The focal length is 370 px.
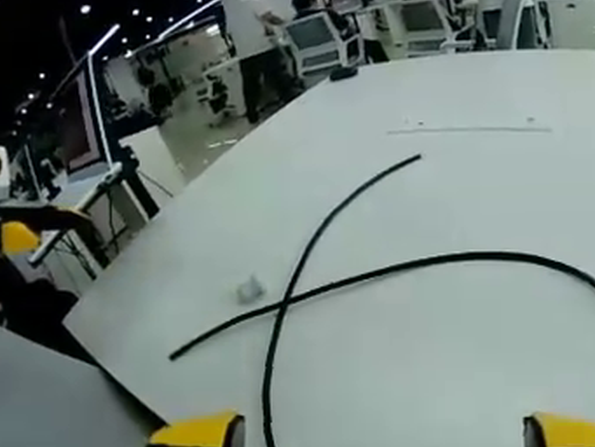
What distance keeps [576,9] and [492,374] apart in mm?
3055

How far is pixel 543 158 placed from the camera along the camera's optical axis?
0.406 metres

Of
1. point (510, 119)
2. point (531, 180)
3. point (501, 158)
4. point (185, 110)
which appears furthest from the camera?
point (185, 110)

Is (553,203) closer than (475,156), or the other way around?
(553,203)

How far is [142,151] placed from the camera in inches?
81.97

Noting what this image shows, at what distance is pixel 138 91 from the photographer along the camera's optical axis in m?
5.316

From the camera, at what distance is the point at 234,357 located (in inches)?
14.00

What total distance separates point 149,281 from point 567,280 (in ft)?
1.866

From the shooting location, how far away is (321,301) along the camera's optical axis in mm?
367

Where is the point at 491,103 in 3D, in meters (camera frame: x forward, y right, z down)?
(0.600, 0.352, -0.237)

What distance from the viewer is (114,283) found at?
2.017 feet

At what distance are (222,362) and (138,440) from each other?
0.445ft

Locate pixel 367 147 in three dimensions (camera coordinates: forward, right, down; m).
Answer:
(0.622, 0.117, -0.133)

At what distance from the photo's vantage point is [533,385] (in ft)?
0.664

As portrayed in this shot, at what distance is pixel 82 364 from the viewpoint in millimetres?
422

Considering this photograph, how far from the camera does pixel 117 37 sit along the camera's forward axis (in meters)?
4.884

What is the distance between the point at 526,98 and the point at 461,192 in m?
0.343

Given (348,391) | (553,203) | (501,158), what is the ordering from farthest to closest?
(501,158), (553,203), (348,391)

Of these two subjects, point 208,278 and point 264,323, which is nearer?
point 264,323

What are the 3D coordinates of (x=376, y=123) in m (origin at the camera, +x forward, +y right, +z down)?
(0.707, 0.150, -0.203)

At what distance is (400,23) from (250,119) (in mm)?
2254

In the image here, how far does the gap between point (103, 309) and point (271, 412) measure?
1.367 ft

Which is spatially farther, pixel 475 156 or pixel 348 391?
pixel 475 156
